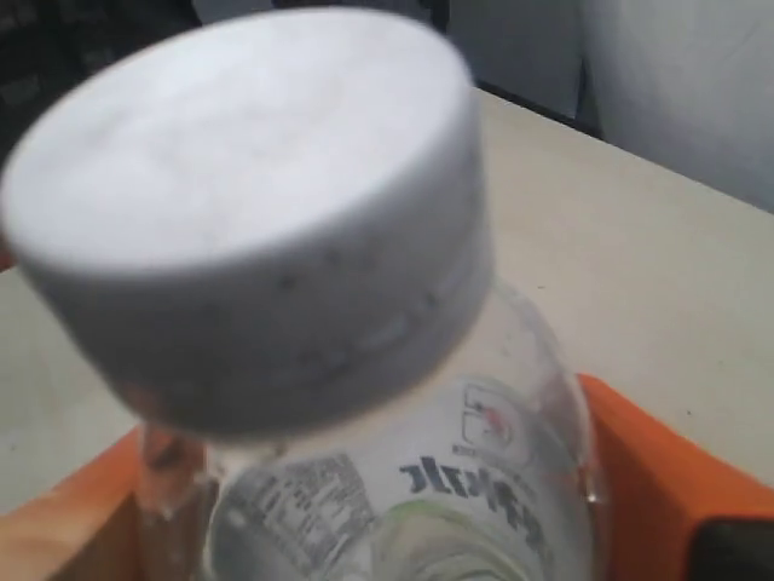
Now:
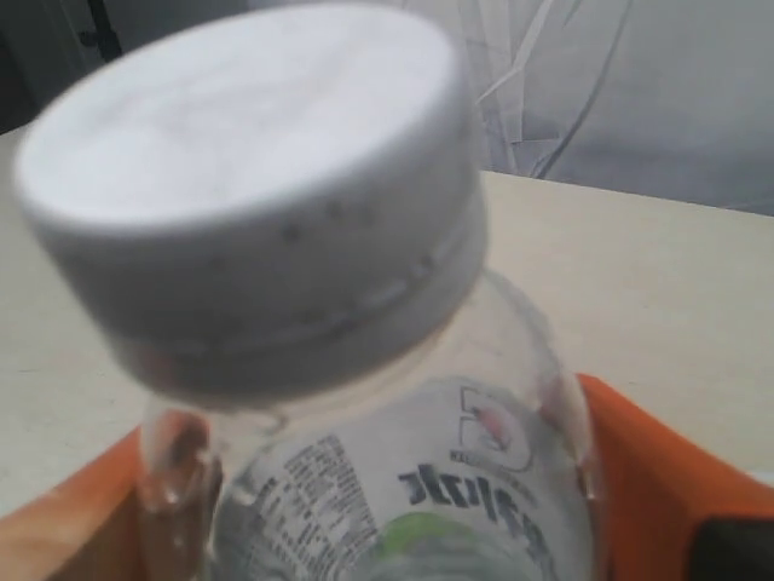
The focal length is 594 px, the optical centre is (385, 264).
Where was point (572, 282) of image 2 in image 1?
out of view
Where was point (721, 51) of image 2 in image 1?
out of view
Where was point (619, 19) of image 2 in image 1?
out of view
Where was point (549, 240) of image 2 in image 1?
out of view
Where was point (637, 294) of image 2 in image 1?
out of view
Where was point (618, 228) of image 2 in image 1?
out of view
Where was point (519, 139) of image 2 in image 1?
out of view
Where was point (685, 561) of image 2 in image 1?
on the gripper
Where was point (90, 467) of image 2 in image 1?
on the gripper
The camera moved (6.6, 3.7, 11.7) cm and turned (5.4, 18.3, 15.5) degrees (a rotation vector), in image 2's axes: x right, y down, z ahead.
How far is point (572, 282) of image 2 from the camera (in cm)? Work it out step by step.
Match in image 1: out of view, so can't triangulate
Depth ≈ 40.8 cm
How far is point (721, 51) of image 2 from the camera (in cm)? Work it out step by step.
Match in image 1: out of view, so can't triangulate
Depth ≈ 42.8 cm
